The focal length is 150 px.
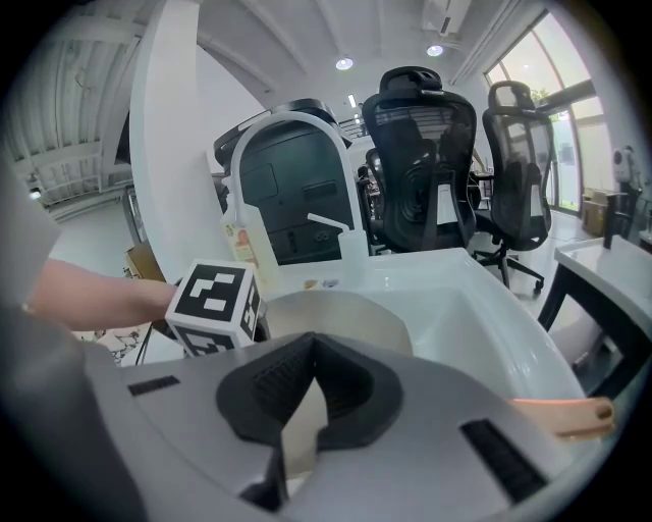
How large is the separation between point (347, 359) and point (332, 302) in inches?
9.86

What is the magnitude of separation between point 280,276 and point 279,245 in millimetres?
196

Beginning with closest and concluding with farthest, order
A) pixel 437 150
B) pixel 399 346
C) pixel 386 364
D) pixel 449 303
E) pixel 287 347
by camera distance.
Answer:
pixel 386 364, pixel 287 347, pixel 399 346, pixel 449 303, pixel 437 150

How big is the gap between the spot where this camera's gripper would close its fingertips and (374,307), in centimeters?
18.0

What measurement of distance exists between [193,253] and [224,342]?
0.457m

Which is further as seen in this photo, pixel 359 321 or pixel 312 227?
pixel 312 227

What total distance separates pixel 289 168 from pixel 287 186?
0.061m

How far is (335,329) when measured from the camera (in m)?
0.299

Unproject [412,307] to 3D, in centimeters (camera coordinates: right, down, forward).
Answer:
(18.0, 9.3, 26.5)

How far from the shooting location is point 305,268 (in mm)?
430

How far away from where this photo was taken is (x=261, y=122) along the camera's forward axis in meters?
0.195

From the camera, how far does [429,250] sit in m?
0.543

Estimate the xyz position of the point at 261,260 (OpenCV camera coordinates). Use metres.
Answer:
(-0.145, 0.002, 0.370)

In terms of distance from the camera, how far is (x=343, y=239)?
295 mm

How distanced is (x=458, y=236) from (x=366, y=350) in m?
0.734

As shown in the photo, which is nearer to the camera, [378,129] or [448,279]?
[448,279]

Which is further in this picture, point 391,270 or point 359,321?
point 391,270

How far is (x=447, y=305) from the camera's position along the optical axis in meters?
0.231

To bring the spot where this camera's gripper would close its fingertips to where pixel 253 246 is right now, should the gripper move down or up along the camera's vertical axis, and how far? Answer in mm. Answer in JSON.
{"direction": "up", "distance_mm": 85}

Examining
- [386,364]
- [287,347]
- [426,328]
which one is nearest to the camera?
[386,364]

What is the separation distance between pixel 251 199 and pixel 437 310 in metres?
0.659

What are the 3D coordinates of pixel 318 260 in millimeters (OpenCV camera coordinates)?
(-4, 3, 588)

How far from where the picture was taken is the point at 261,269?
0.374 metres

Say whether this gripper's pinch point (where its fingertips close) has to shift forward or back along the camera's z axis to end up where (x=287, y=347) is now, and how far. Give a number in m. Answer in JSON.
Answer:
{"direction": "back", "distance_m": 0.023}

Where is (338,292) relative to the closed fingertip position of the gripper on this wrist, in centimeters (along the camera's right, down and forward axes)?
(4.8, 1.5, 21.0)

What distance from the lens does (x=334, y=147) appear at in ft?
1.504

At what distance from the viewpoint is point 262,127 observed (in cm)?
20.1
